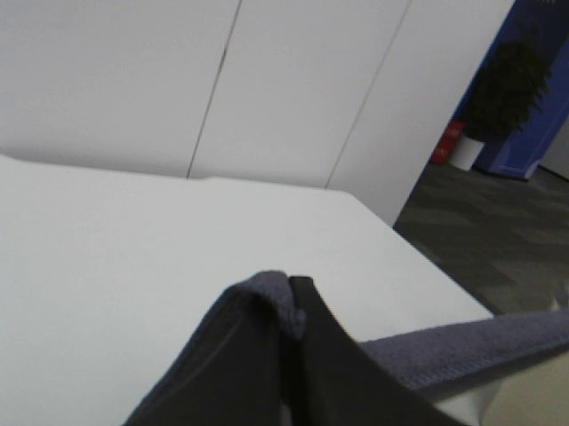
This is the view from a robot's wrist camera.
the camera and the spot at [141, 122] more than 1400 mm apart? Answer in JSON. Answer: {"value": false}
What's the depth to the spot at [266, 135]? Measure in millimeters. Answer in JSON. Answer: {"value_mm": 1006}
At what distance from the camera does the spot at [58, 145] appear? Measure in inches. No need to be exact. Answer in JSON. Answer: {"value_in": 32}
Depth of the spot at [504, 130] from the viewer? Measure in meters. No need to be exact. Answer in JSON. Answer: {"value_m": 5.15}
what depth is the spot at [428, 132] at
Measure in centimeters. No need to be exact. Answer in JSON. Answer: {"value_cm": 129}
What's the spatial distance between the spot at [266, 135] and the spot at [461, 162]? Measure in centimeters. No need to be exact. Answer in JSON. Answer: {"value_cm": 474}
